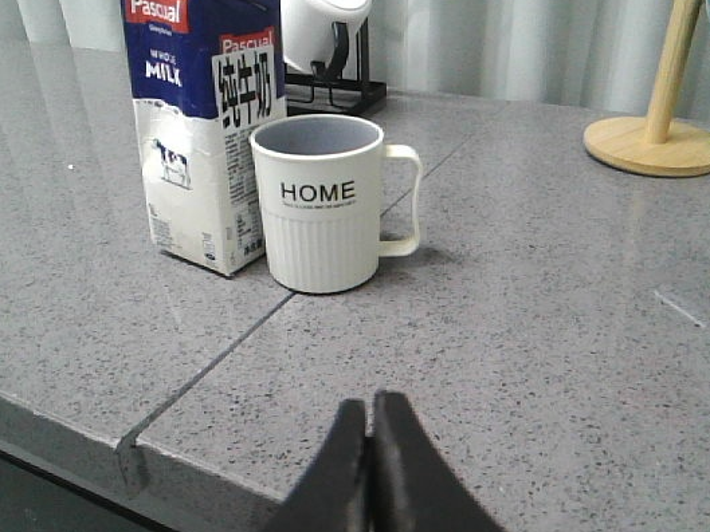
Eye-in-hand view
The 3D distance between pixel (542, 440) and pixel (329, 378) comes to 0.11m.
From the camera's viewpoint, the farther of pixel (269, 452) and pixel (322, 225) is pixel (322, 225).
The camera is separated from pixel (646, 204) by 0.53m.
The camera is separated from pixel (144, 42) by 0.39m.
The camera is separated from pixel (329, 378) by 0.36m.
Pixel (542, 440) has a depth from the camera of 0.31m.
From the lens, pixel (259, 339) is about 0.39m away.
